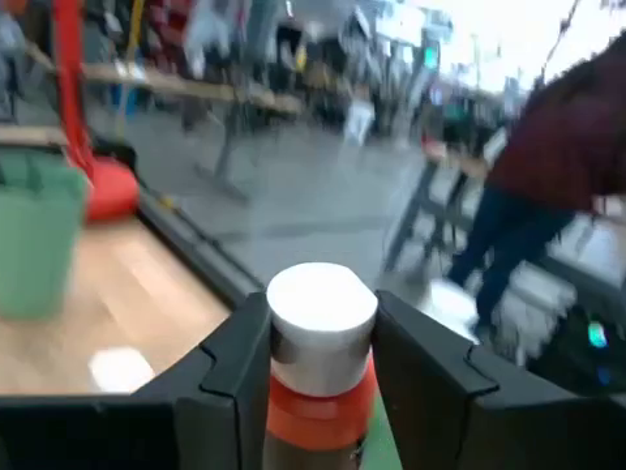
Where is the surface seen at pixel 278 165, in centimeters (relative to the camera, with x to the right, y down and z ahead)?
(-35.4, -69.6, 421.7)

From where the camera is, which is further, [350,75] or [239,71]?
[350,75]

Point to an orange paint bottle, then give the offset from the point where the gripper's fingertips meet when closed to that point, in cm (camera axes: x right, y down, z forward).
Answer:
[317, 372], offset (0.0, 1.2, -1.3)

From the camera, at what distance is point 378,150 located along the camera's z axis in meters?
5.377

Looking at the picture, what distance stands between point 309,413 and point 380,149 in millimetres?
5443

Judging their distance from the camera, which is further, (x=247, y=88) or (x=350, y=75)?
(x=350, y=75)

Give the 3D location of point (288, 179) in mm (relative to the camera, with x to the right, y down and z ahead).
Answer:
(-230, -507, 3876)

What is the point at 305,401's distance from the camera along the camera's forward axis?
0.101 metres

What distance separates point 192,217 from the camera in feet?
8.410

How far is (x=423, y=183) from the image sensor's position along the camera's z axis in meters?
2.619

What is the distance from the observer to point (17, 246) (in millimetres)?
301

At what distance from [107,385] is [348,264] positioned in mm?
2405

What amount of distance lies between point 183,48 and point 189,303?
258.0 cm

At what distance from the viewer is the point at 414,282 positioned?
275.5 cm

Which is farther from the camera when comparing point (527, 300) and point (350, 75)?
point (350, 75)

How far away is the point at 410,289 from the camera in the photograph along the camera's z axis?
8.718ft

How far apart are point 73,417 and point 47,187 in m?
0.375

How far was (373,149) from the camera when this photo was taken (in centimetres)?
539.6
